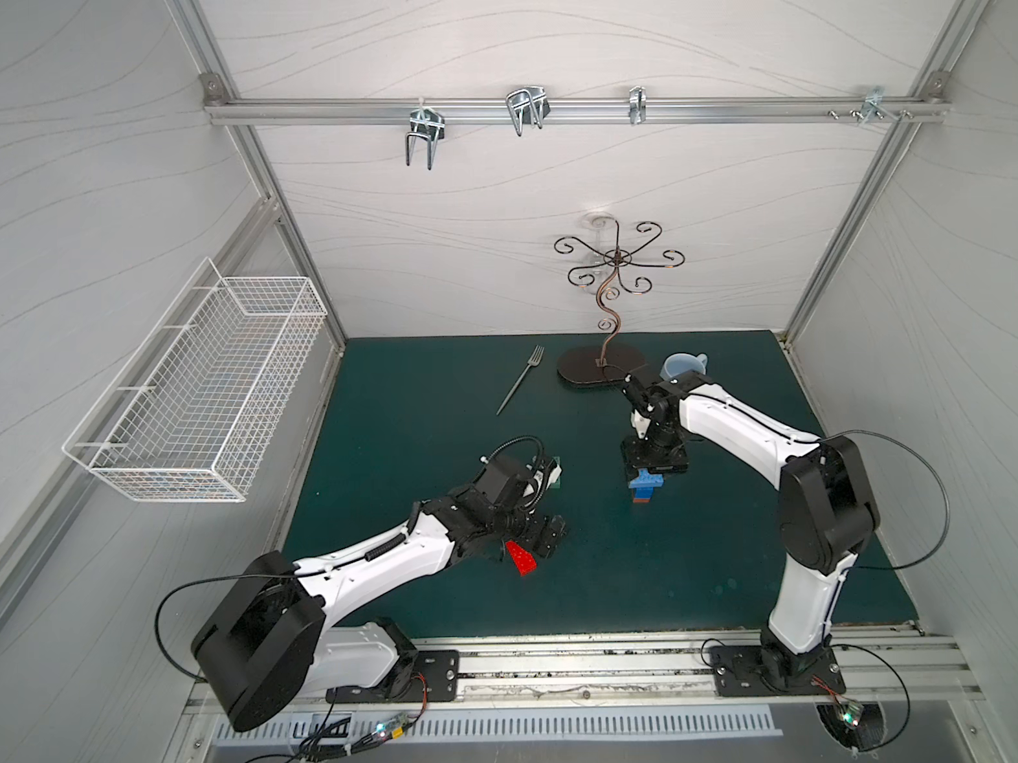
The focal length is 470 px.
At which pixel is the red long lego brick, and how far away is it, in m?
(525, 562), 0.856 m
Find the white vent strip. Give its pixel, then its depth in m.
(578, 717), 0.722 m
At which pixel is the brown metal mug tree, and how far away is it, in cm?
(591, 365), 116.9 cm
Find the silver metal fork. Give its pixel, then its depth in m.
(538, 352), 1.190 m
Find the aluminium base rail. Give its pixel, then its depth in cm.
(889, 670), 68.0 cm
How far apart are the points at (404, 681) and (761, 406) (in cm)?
90.1
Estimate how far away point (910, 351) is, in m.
0.868
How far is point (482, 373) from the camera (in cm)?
115.2
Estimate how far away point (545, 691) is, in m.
0.741
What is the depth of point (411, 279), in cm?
113.7
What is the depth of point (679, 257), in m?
0.916
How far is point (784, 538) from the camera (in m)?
0.544
